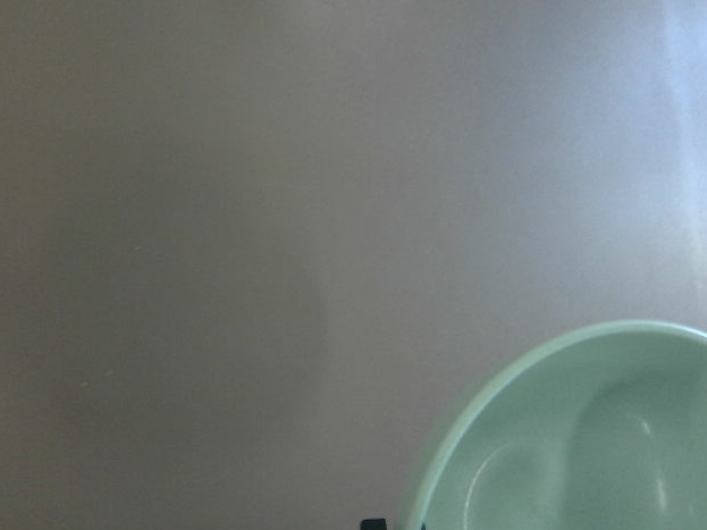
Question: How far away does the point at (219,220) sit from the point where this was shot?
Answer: 25.9 cm.

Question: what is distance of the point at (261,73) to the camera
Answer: 27.8 cm.

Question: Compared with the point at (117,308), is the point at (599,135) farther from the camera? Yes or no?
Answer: Yes.

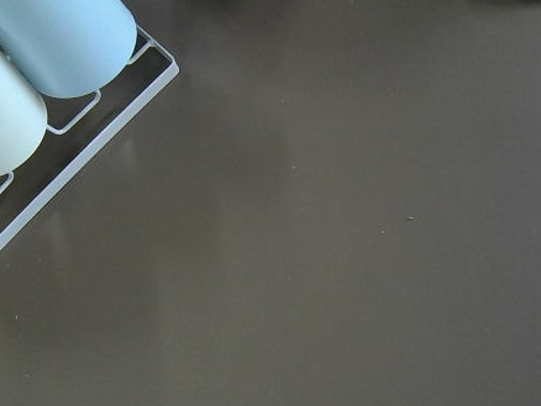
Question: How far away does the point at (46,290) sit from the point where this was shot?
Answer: 40.7 cm.

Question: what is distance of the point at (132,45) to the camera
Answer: 35.2 cm.

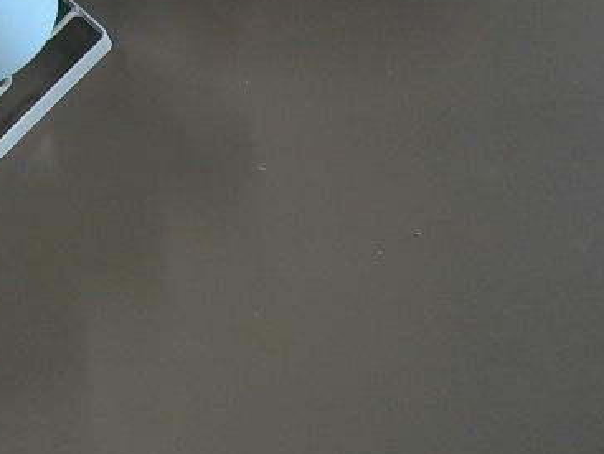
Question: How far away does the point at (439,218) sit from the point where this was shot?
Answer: 41.4 cm.

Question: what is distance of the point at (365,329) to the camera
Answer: 40.1 cm.

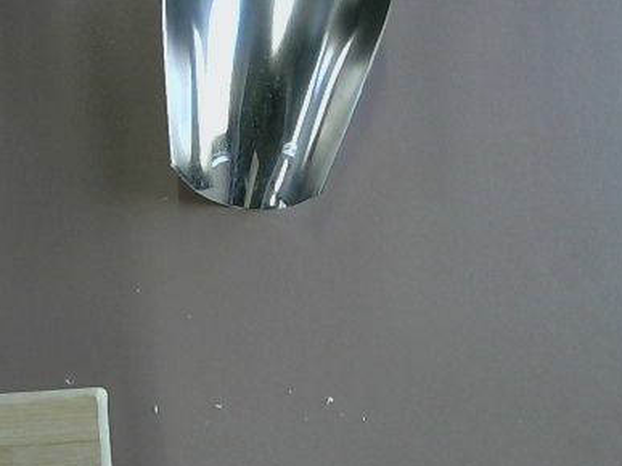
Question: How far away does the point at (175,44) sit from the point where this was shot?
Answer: 31.0 cm.

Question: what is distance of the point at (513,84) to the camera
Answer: 35.5 cm.

